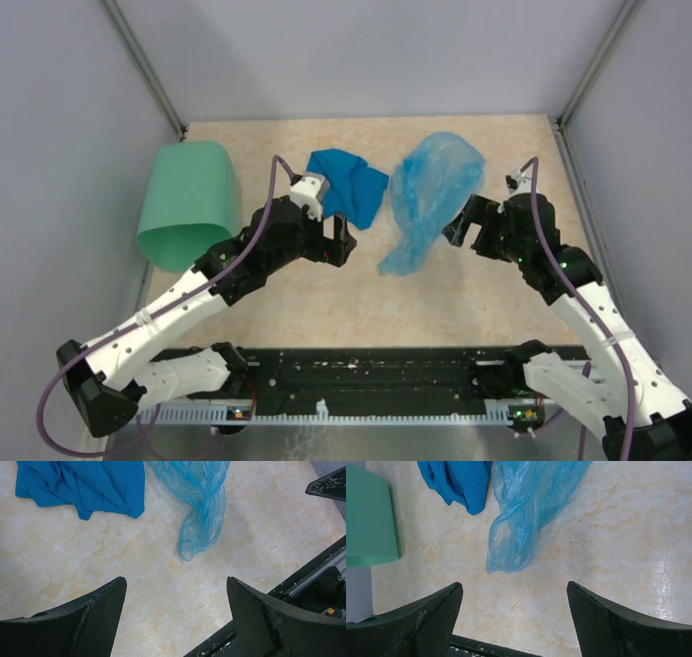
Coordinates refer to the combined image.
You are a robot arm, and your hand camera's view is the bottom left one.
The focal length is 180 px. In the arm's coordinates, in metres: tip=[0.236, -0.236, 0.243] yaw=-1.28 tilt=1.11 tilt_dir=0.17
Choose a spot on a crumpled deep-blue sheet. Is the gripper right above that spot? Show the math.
Crumpled deep-blue sheet: pixel (87, 485)
Going straight down, the gripper lands at: (149, 592)
Gap right in the image ≈ -0.128 m
Gap up in the image ≈ 0.195 m
Image right, in the arm's axes = (cos(yaw), sin(yaw)) = (cos(-1.28), sin(-1.28)) = (0.287, -0.958)
Image up, in the arm's axes = (-sin(yaw), cos(yaw)) = (0.958, 0.287)
Move = gap right * image right + gap up * image up = -0.128 * (0.287, -0.958) + 0.195 * (0.958, 0.287) = (0.150, 0.179) m
Target = tip + move = (0.236, -0.236) + (0.150, 0.179) = (0.386, -0.057) m
Length of the move = sqrt(0.150^2 + 0.179^2) = 0.234 m
Lined up (within 0.02 m)? 0.234 >= 0.02, so no
